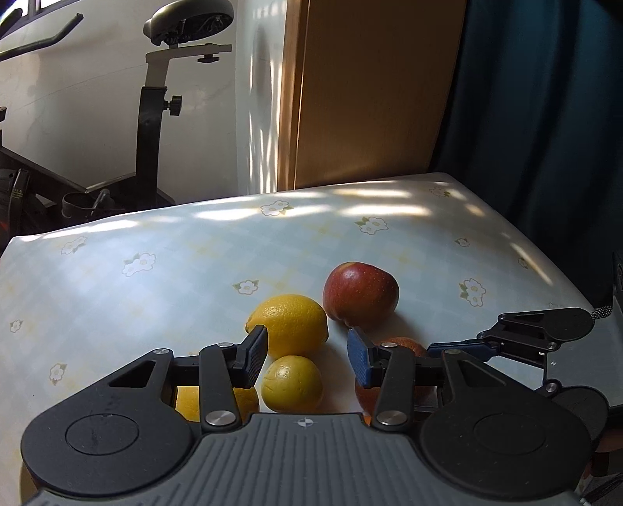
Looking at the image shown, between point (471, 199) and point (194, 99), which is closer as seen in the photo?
point (471, 199)

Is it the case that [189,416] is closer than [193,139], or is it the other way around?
[189,416]

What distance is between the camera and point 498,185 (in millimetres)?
507

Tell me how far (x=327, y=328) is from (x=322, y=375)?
0.044m

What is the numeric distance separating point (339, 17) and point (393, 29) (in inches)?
3.84

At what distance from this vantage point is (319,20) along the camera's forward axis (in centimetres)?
29.9

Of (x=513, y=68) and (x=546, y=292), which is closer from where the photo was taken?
(x=546, y=292)

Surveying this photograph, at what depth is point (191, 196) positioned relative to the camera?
41.81 inches

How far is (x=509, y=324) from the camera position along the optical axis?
7.43 inches

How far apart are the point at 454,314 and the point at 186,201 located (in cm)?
104.8

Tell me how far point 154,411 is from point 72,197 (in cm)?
64.2

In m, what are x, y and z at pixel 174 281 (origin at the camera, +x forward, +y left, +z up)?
(0.297, 0.146, -0.020)

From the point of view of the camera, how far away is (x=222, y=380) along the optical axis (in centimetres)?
7.8

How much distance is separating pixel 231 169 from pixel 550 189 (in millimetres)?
1035

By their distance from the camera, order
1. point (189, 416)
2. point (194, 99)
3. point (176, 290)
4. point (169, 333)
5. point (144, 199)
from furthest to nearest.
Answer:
point (194, 99) → point (144, 199) → point (176, 290) → point (169, 333) → point (189, 416)

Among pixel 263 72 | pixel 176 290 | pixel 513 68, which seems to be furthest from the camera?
pixel 263 72

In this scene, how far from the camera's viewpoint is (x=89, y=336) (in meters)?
0.231

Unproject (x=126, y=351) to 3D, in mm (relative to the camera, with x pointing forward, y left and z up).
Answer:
(229, 171, -83)

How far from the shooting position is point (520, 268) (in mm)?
358

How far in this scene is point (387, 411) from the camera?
2.48 inches

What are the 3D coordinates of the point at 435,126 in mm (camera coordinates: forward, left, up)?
(502, -260, 278)

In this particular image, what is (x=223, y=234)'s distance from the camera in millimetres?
360

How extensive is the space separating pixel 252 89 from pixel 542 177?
684mm
